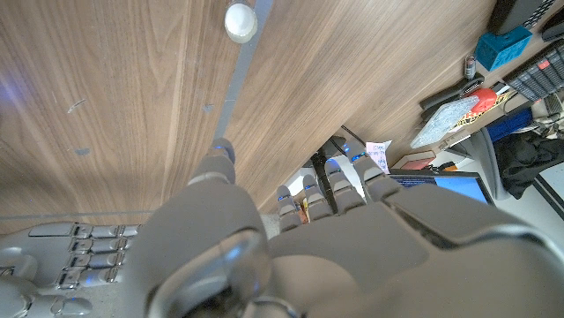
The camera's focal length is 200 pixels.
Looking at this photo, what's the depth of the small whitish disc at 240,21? 231 mm, roughly.
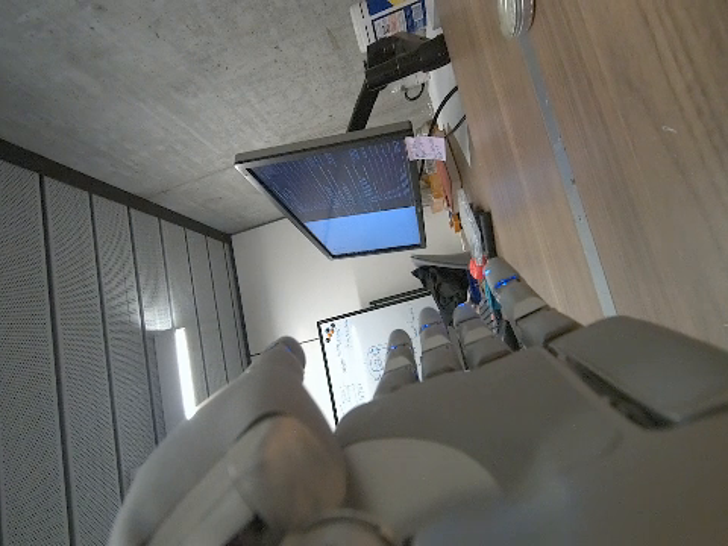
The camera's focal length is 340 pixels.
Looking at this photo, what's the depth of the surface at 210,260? 2428 mm, roughly.
